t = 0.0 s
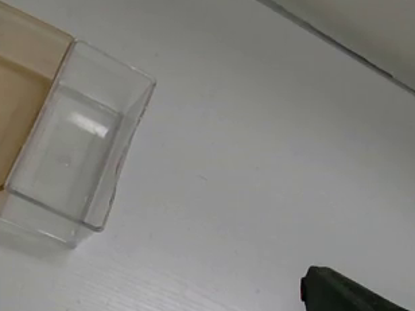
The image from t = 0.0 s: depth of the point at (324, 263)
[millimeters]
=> 543
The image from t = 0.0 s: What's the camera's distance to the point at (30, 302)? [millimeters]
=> 402
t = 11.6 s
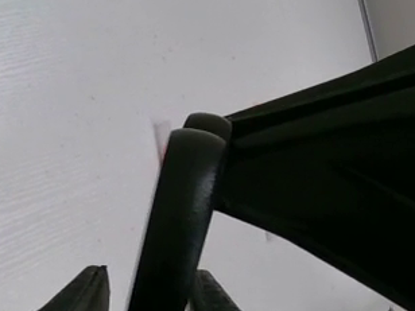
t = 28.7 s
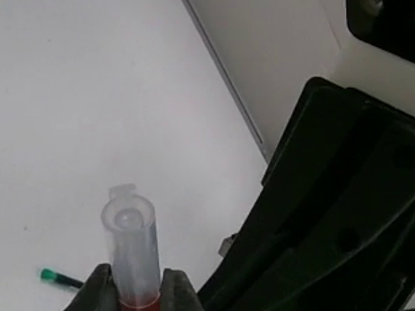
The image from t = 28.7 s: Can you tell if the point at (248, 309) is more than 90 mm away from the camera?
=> Yep
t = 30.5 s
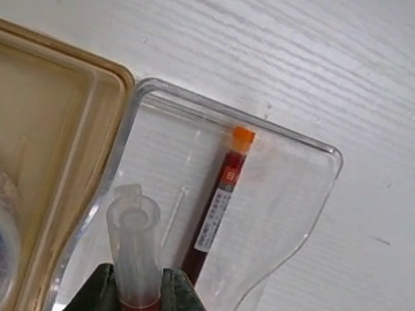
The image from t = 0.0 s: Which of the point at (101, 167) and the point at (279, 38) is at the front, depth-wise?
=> point at (101, 167)
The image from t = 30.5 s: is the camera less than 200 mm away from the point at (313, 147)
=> Nope
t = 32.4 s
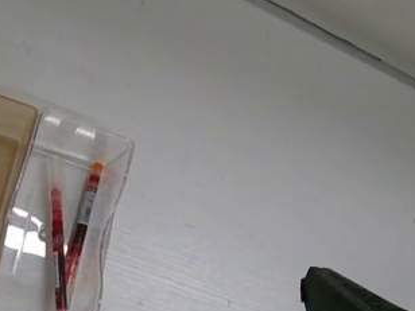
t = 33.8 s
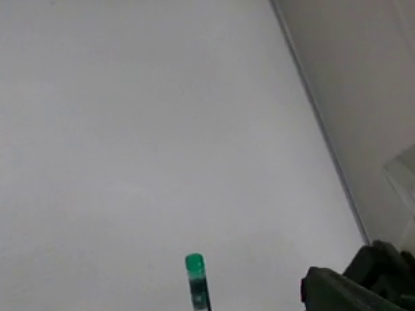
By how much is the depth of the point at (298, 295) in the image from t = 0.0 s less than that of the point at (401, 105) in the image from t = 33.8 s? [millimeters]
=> 360
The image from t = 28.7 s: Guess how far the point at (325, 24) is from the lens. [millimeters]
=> 808
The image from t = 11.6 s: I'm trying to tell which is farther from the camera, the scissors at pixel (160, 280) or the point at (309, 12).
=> point at (309, 12)
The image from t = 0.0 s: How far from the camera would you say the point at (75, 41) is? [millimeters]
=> 464
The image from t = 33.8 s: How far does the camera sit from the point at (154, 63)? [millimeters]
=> 623
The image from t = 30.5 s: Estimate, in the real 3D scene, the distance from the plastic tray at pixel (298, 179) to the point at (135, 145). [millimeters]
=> 81
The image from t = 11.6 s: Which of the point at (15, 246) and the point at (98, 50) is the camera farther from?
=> point at (98, 50)
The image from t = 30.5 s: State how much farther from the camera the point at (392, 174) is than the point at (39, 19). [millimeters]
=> 61
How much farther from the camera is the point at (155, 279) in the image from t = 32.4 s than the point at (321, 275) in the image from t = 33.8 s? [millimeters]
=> 323
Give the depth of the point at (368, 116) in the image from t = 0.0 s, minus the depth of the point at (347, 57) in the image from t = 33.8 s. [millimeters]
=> -228
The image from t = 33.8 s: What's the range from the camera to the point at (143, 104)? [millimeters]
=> 589
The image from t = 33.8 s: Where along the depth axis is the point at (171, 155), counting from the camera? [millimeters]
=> 596
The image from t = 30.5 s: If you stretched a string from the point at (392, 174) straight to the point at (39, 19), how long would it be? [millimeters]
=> 181
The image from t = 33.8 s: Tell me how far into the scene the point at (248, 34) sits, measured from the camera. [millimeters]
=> 799
